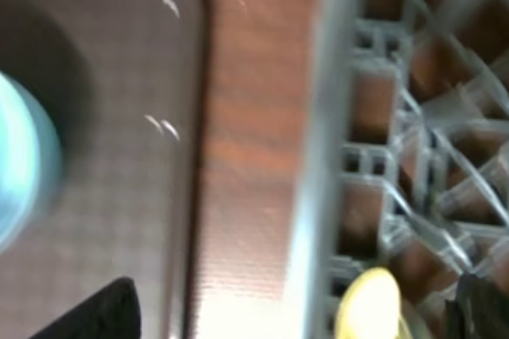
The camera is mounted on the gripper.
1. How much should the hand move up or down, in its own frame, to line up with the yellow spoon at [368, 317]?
down 10.0 cm
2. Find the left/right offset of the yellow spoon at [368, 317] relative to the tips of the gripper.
right 4.0 cm
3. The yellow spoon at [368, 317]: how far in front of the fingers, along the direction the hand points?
10.0 cm
